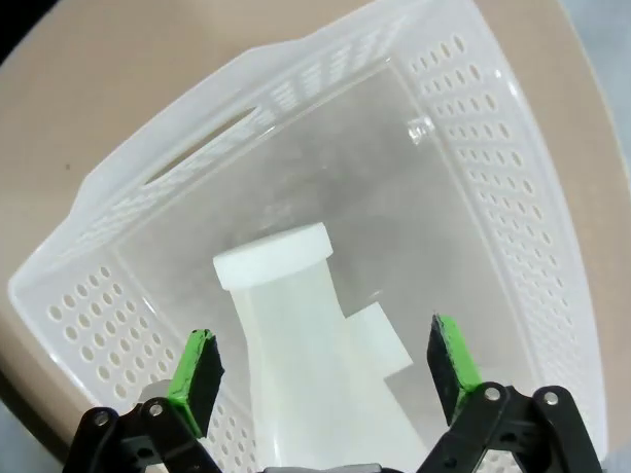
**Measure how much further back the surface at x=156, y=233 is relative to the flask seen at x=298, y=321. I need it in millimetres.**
42 millimetres.

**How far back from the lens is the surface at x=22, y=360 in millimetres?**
212 millimetres.

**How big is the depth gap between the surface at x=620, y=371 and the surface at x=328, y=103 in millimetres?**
56 millimetres.

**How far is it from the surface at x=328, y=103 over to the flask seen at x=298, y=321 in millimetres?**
104 millimetres.

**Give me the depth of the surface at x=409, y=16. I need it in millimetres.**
113 millimetres.

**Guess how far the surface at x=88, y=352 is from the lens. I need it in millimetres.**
145 millimetres.

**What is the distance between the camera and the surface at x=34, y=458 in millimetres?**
237 millimetres.

